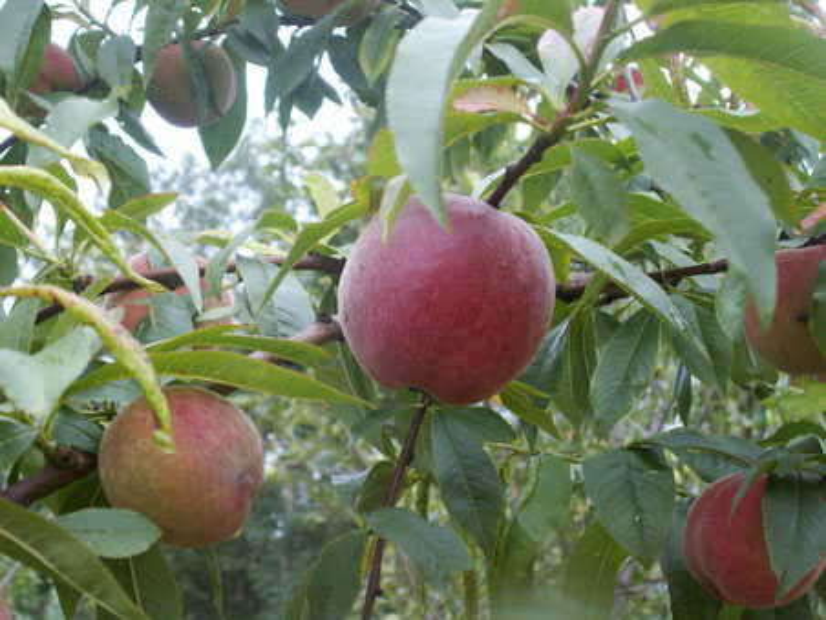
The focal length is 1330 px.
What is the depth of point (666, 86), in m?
0.608
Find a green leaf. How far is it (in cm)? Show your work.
Position in the image: (225, 374)
Edges: (79, 381), (368, 403)
Size in the image = √((368 - 79)² + (403 - 381)²) = 290 px
Actual size ≈ 10.3 cm
Depth = focal length · actual size / size in the image = 1330 · 10.3 / 290 = 47.2 cm
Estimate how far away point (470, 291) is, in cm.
44.8
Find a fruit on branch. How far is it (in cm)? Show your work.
Position in the image: (446, 300)
Edges: (342, 324), (552, 277)
Size in the image = √((552 - 342)² + (324 - 277)²) = 215 px
Actual size ≈ 7.4 cm
Depth = focal length · actual size / size in the image = 1330 · 7.4 / 215 = 45.8 cm
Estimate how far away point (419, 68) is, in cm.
36.1
